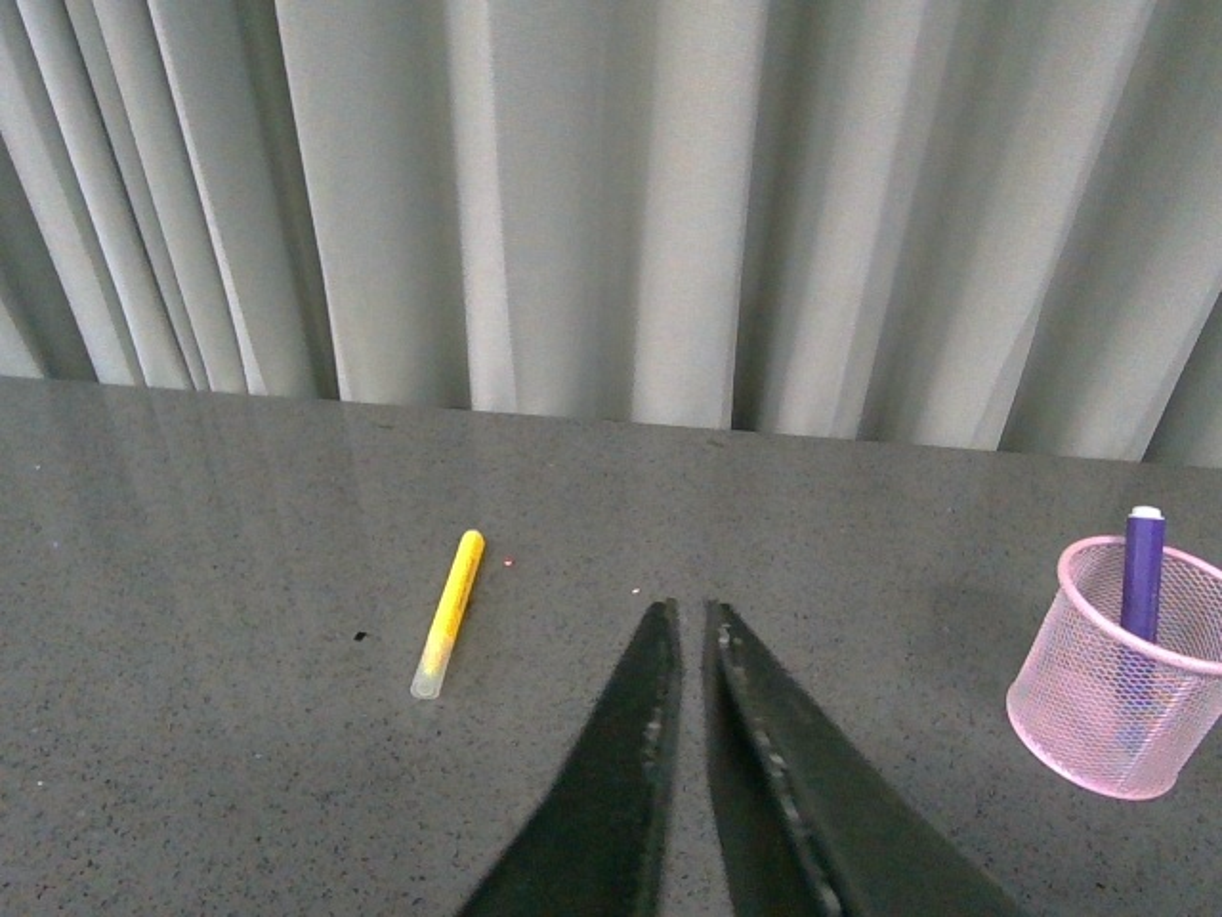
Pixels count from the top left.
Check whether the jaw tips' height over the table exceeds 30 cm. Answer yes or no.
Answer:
No
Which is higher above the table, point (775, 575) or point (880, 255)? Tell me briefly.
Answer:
Of point (775, 575) and point (880, 255), point (880, 255) is higher.
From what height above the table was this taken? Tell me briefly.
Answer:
The lens's height over the table is 31.4 cm.
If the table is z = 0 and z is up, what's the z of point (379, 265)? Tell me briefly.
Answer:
Point (379, 265) is 13.0 cm above the table.
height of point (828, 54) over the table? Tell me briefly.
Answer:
Relative to the table, the height of point (828, 54) is 29.7 cm.
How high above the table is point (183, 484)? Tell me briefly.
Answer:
Measured up from the table, point (183, 484) is at 0.0 cm.
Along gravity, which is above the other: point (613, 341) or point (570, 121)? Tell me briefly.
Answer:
Of point (613, 341) and point (570, 121), point (570, 121) is higher.
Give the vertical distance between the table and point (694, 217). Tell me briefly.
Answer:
Relative to the table, the height of point (694, 217) is 18.4 cm.
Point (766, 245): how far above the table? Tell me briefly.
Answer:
Measured up from the table, point (766, 245) is at 15.7 cm.
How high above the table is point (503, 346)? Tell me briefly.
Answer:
Measured up from the table, point (503, 346) is at 6.7 cm.
